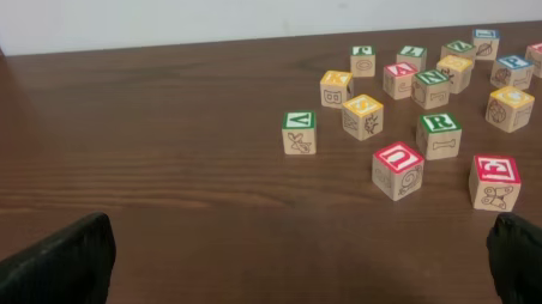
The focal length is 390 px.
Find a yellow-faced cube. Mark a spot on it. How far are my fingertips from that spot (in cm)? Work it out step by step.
Where the fingertips would meet: pixel (294, 236), depth: about 9.5 cm
Yellow-faced cube: pixel (509, 105), depth: about 36.3 cm
Ahead = object depth - fingertip depth = 36.3 - 9.5 = 26.8 cm
Right of the fingertips: about 19.8 cm
Down from the fingertips: about -2.7 cm
Distance = sqrt(ahead^2 + right^2 + down^2) = sqrt(26.8^2 + 19.8^2 + (-2.7)^2) = 33.4 cm
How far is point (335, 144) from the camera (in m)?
0.38
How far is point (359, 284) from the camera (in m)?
0.26
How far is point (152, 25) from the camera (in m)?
0.63
